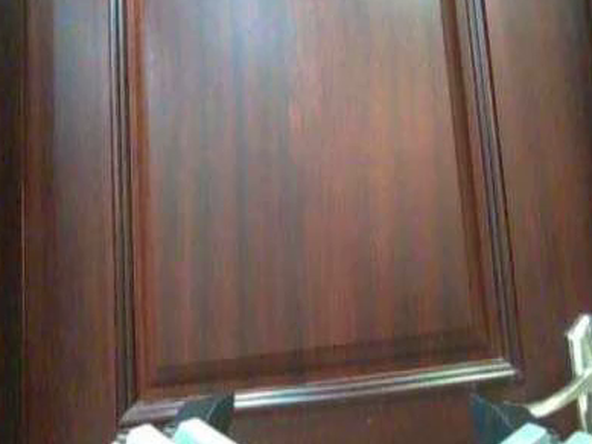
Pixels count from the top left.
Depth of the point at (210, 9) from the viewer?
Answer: 24.5 inches
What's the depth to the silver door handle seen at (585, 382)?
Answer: 17.5 inches
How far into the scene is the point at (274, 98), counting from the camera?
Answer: 23.3 inches
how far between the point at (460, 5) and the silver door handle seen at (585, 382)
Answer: 13.0 inches
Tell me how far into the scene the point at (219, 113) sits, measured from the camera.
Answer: 23.8 inches
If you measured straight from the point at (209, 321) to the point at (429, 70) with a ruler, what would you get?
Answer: 13.0 inches
